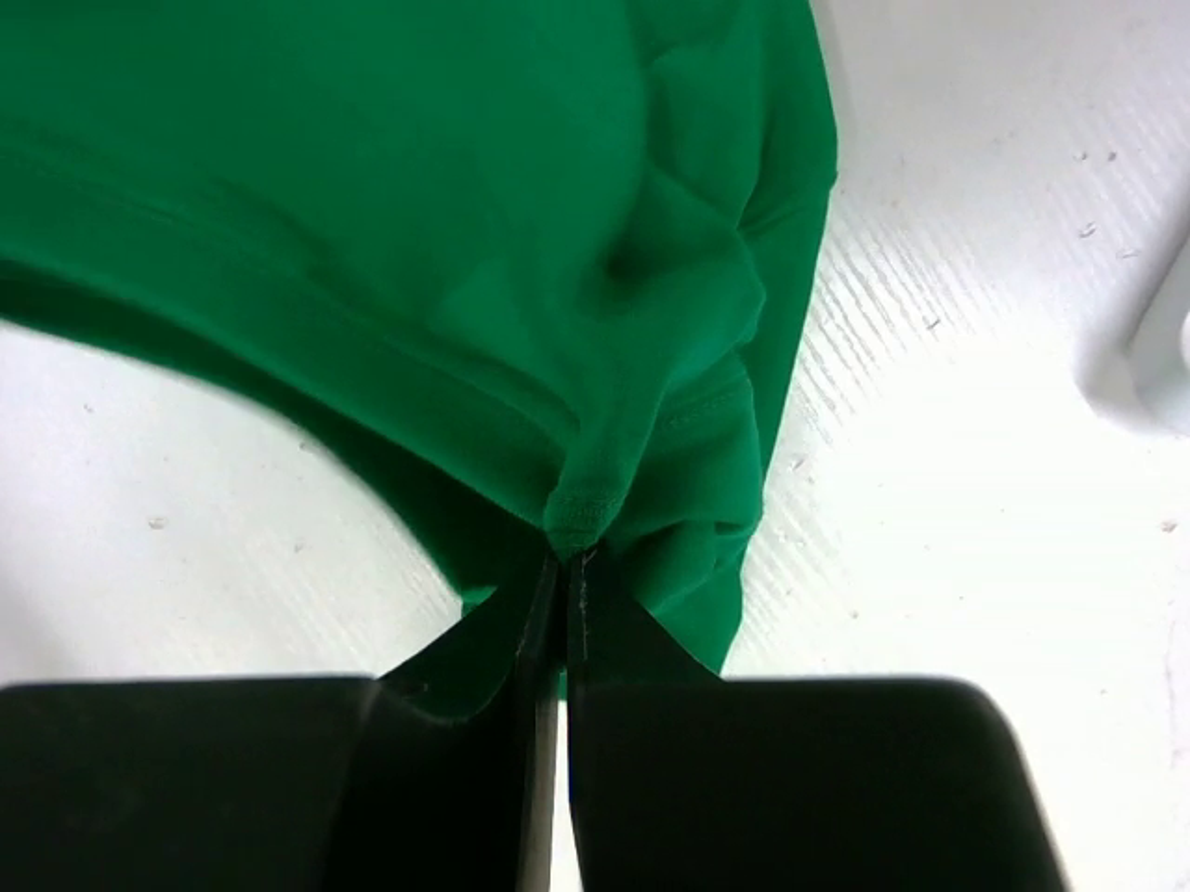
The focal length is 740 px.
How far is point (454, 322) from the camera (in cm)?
20.4
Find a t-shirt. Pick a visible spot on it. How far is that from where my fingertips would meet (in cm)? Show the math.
Where the fingertips would meet: at (573, 546), depth: about 14.9 cm
T-shirt: at (493, 240), depth: about 20.0 cm
Forward = object depth - fingertip depth = 20.0 - 14.9 = 5.1 cm
Right of the fingertips: about -2.3 cm
Down from the fingertips: about -7.7 cm
Distance = sqrt(forward^2 + right^2 + down^2) = sqrt(5.1^2 + (-2.3)^2 + (-7.7)^2) = 9.5 cm
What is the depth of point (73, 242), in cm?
20.6
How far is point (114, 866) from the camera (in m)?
0.029
